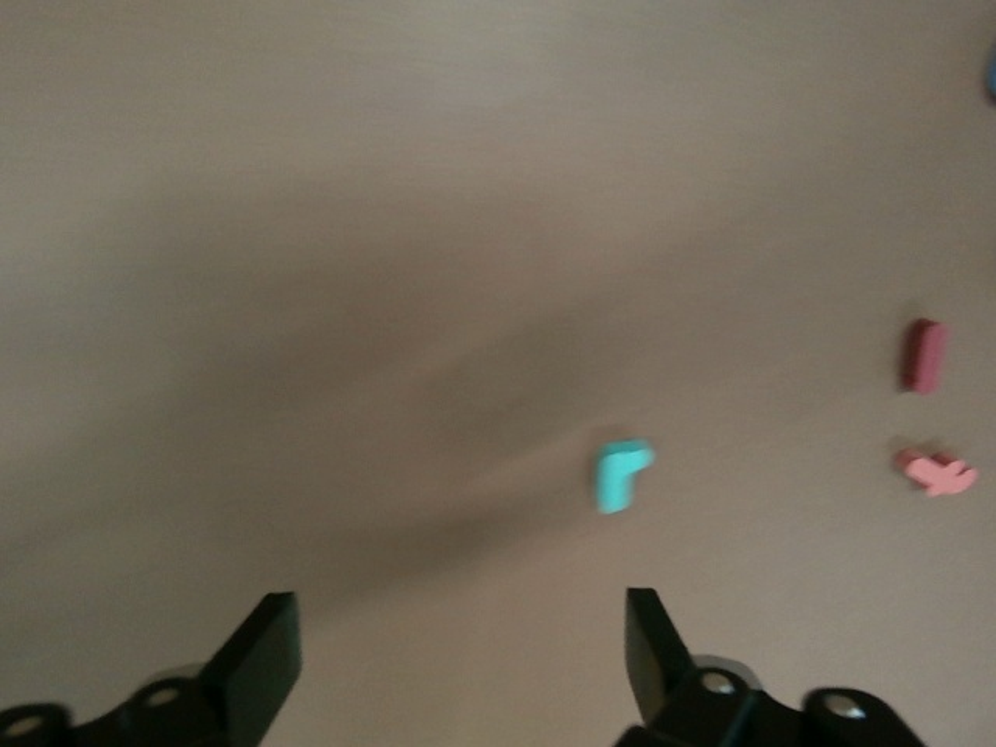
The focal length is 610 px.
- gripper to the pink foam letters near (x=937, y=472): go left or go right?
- right
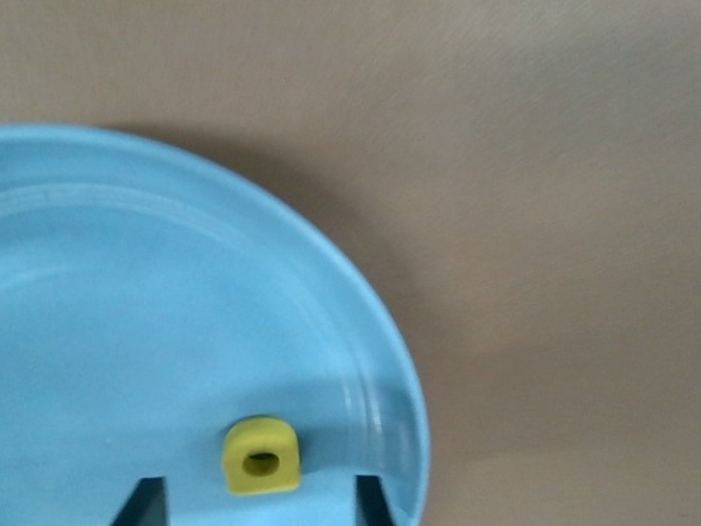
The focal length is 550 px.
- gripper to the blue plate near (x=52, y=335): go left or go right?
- left
